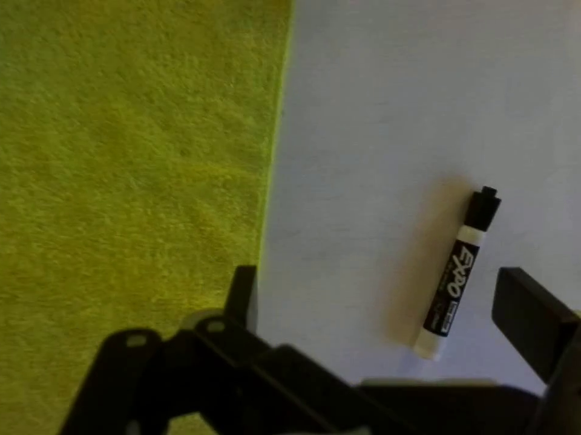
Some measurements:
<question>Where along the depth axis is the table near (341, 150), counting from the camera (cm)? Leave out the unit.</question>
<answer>27.1</answer>
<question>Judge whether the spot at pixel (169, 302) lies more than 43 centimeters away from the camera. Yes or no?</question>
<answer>No.</answer>
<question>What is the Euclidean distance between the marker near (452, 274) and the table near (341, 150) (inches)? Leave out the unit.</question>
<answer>4.4</answer>
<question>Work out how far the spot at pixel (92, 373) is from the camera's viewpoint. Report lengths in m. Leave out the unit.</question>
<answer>0.096</answer>
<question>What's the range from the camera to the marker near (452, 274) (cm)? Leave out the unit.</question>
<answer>29.4</answer>
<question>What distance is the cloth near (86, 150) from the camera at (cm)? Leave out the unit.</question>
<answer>23.0</answer>
